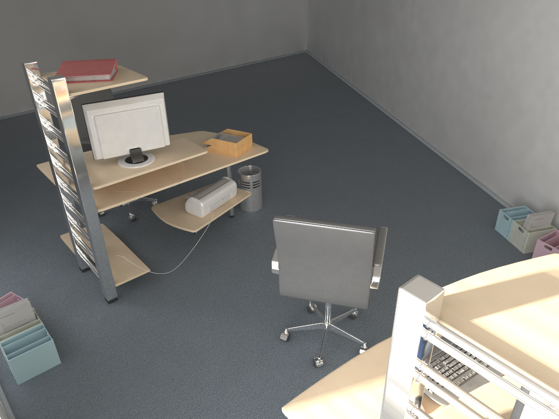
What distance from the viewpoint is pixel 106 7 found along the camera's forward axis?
22.8 ft

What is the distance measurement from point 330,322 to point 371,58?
16.0ft

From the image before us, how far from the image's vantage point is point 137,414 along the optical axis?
102 inches

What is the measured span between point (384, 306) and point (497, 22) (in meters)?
2.75

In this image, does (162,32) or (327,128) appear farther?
(162,32)

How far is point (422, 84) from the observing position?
5.59m

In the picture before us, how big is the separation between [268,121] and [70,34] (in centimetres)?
309

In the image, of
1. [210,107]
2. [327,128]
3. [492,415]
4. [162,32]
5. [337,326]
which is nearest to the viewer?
[492,415]

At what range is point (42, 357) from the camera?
281cm

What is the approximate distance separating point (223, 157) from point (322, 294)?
4.98ft

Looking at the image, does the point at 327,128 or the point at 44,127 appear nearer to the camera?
the point at 44,127

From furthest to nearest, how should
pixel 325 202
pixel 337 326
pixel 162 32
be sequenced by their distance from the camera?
1. pixel 162 32
2. pixel 325 202
3. pixel 337 326

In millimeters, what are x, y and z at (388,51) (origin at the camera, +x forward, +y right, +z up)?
(6317, 1421, 2069)

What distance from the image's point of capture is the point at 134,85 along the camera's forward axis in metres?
7.68

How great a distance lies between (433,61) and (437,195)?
1657 millimetres

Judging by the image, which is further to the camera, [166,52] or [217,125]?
[166,52]

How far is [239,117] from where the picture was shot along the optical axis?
653 cm

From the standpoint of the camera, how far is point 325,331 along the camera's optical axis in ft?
9.68

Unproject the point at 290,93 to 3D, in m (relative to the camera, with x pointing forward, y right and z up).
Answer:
(7.43, 0.16, 1.79)

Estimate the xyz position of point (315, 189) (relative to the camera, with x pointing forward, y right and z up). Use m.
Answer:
(4.75, 0.36, 0.20)

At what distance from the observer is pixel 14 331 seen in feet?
9.48

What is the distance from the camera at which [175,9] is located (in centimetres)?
765

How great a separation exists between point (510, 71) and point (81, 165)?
3532 millimetres
